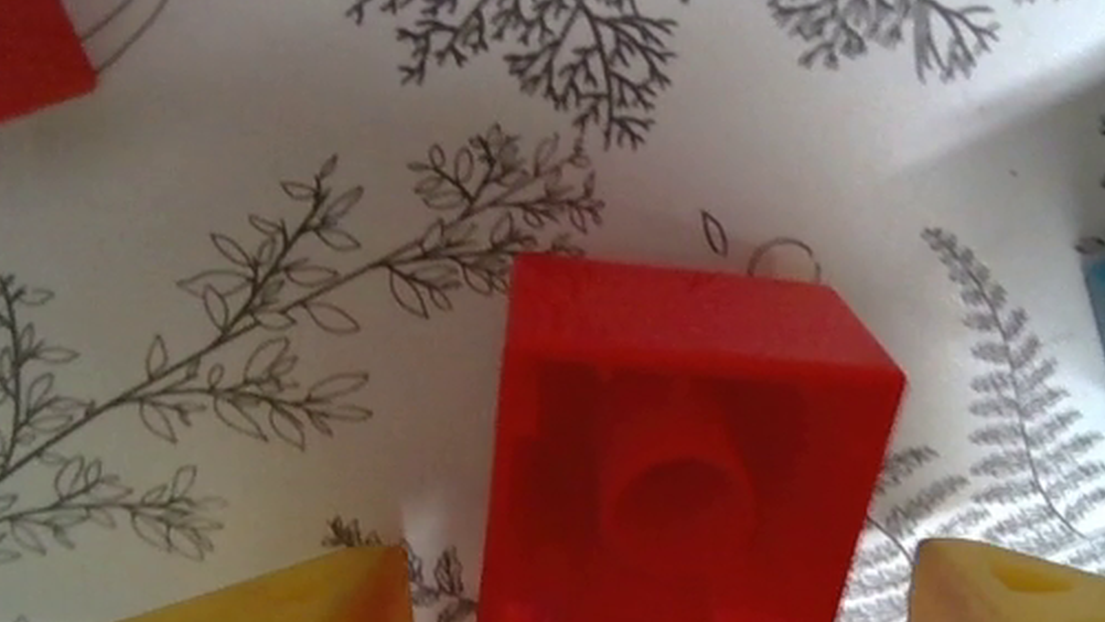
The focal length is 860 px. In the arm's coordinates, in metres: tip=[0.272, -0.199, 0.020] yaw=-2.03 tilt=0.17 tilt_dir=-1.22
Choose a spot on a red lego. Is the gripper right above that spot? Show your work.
Red lego: pixel (693, 429)
Spot straight below the gripper: (661, 580)
Error right in the picture ≈ 0.001 m
Error up in the picture ≈ 0.028 m
Picture right, in the arm's axes = (cos(yaw), sin(yaw)) = (cos(-2.03), sin(-2.03)) = (-0.443, -0.896)
Picture up, in the arm's axes = (-sin(yaw), cos(yaw)) = (0.896, -0.443)
Move = error right · picture right + error up · picture up = 0.001 · (-0.443, -0.896) + 0.028 · (0.896, -0.443) = (0.025, -0.013) m
Goal = tip + move = (0.272, -0.199) + (0.025, -0.013) = (0.297, -0.212) m
Distance to move = √(0.025² + (-0.013)²) = 0.028 m
Lined up (within 0.02 m)? 0.028 ≥ 0.02, so no
